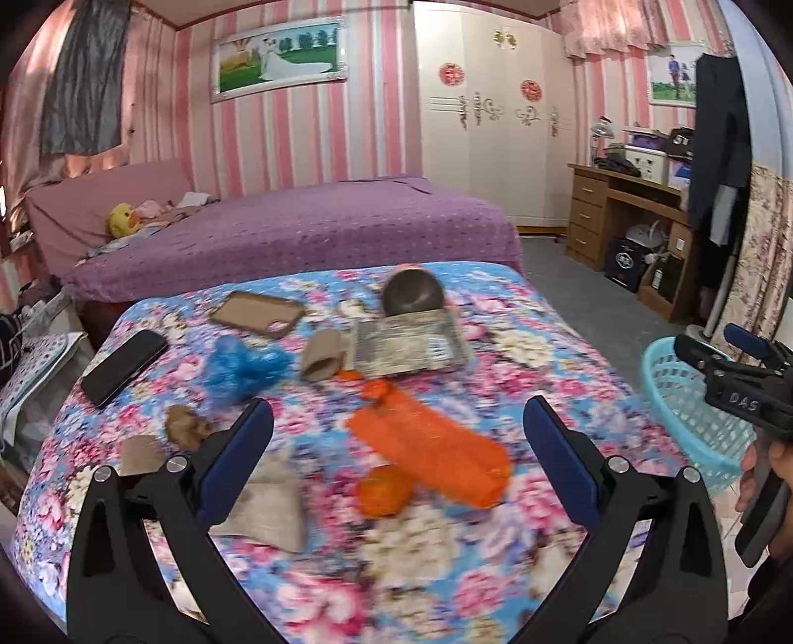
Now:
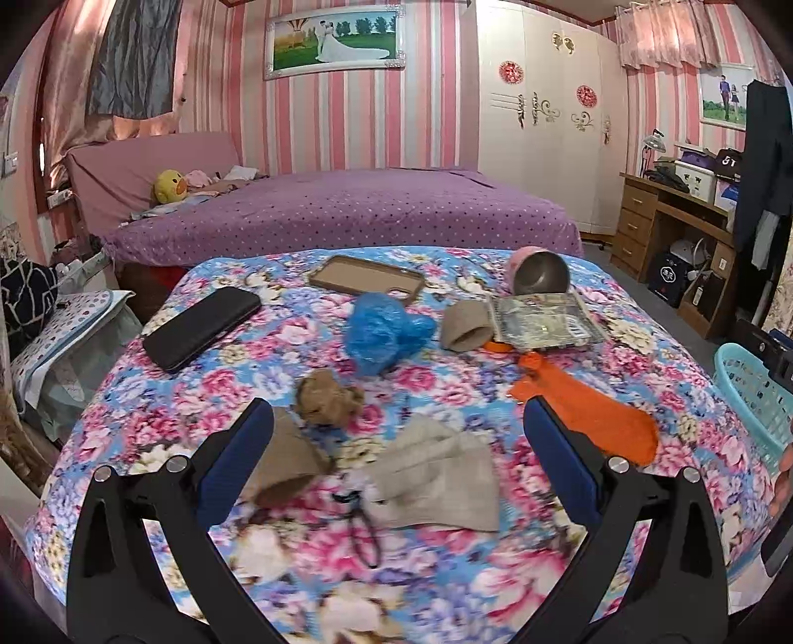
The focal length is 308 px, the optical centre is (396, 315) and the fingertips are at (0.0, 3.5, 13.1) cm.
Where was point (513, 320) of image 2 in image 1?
[369, 346]
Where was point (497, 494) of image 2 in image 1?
[302, 519]
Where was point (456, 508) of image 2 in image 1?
[262, 526]
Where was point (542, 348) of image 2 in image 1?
[391, 375]
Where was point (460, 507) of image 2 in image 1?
[265, 526]
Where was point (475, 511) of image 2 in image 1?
[276, 532]
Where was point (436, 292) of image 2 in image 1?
[313, 320]
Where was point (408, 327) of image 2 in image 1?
[256, 363]
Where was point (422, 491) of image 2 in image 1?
[238, 508]
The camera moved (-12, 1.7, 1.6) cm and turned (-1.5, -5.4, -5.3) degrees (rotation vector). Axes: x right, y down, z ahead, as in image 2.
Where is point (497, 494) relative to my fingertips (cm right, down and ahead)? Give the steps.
In image 1: (302, 519)
Lens distortion: too large to triangulate
Depth: about 15.3 cm
Right of the camera: about 6.0 cm
Down from the camera: about 10.6 cm
From the fingertips = (right, down, depth) - fingertips = (6.0, 10.6, 15.3) - (0.0, 3.5, 13.1) = (6.0, 7.1, 2.2) cm
Between the fingers? no
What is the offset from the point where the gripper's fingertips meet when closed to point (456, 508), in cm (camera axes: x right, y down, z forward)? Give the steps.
In image 1: (262, 526)
Lens distortion: too large to triangulate
Depth: about 14.9 cm
Right of the camera: about 3.5 cm
Down from the camera: about 11.1 cm
From the fingertips = (right, down, depth) - fingertips = (3.5, 11.1, 14.9) - (0.0, 3.5, 13.1) = (3.5, 7.6, 1.8) cm
Between the fingers? no
